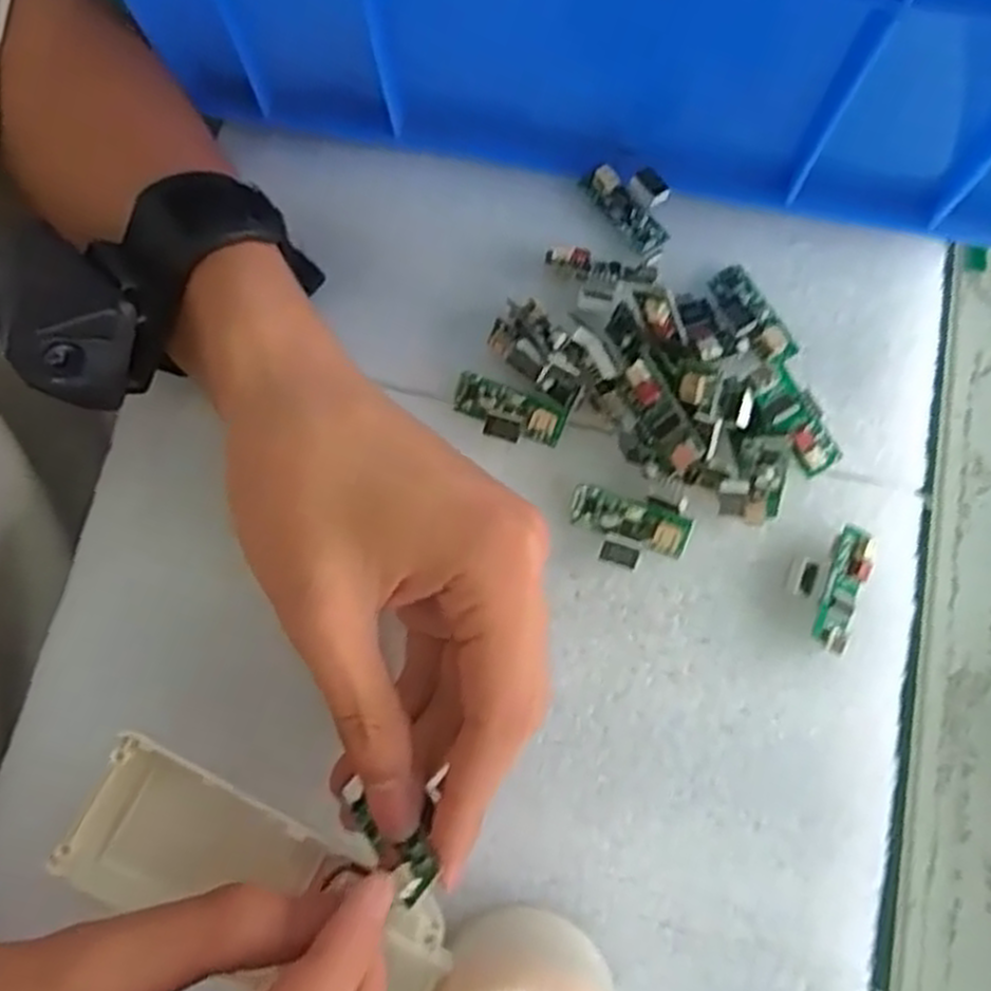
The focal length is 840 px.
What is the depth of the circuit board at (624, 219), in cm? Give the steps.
Edges: (590, 170), (660, 253)
Real size ≈ 3.9 cm
Size in the image = √((660 − 590)² + (253 − 170)²) = 109 px
Depth = focal length × real size ÷ size in the image = 840 × 3.9 ÷ 109 = 30.1 cm
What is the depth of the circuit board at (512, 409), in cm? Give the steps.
Edges: (454, 394), (562, 430)
Real size ≈ 3.9 cm
Size in the image = √((562 − 454)² + (430 − 394)²) = 114 px
Depth = focal length × real size ÷ size in the image = 840 × 3.9 ÷ 114 = 28.7 cm
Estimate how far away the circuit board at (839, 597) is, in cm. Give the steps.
Edges: (855, 525), (816, 641)
Real size ≈ 3.9 cm
Size in the image = √((855 − 816)² + (641 − 525)²) = 122 px
Depth = focal length × real size ÷ size in the image = 840 × 3.9 ÷ 122 = 26.9 cm
